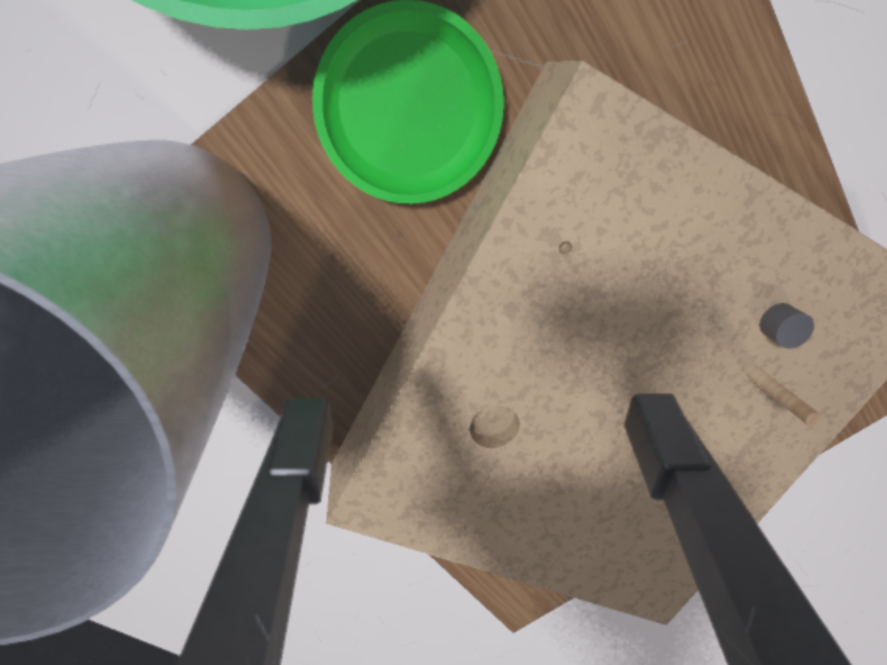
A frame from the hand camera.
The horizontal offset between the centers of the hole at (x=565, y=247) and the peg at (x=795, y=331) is 8 centimeters.
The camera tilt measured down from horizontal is 63°.
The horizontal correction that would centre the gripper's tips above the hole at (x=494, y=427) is 6 centimeters.
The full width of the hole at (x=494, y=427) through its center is 2 centimeters.
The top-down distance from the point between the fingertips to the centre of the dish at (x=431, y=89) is 5 centimeters.
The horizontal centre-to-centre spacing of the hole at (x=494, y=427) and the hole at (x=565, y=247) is 7 centimeters.
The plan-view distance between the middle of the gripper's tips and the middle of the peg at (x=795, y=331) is 12 centimeters.
